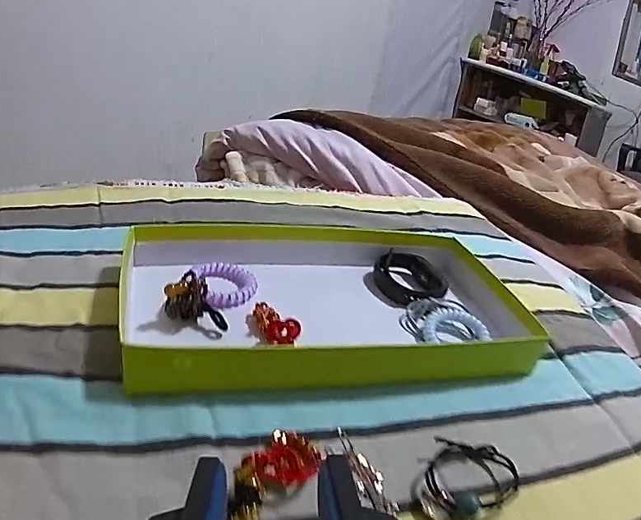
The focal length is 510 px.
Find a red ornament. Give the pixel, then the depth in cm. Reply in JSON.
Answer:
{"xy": [273, 326], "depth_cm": 30.8}

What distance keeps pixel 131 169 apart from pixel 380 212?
3.560 ft

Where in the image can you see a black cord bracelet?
[464, 482]

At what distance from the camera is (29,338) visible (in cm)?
27.1

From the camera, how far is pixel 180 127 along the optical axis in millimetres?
1478

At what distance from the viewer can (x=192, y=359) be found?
249 millimetres

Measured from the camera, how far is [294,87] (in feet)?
5.691

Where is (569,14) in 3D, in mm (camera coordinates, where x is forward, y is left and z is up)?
(2315, -1384, 1398)

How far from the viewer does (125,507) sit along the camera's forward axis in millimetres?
189

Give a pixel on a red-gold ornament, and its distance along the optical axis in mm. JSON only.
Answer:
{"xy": [273, 474], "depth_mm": 213}

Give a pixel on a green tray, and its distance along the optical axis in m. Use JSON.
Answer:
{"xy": [325, 362], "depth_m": 0.274}

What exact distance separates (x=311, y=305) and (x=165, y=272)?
0.367 ft

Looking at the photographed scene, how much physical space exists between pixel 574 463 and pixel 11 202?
533 mm

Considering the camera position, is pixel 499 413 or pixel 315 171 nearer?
pixel 499 413

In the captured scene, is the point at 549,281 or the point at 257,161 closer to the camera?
the point at 549,281

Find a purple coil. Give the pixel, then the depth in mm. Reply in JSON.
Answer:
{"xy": [224, 287], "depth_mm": 361}

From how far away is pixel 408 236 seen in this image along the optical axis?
17.19 inches

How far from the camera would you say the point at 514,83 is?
2.457 metres

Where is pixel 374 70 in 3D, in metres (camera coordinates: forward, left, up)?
(1.989, -0.232, 0.790)

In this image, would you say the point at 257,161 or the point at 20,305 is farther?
the point at 257,161

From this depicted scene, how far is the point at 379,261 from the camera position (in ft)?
1.335

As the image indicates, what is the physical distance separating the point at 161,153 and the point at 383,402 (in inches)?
53.29
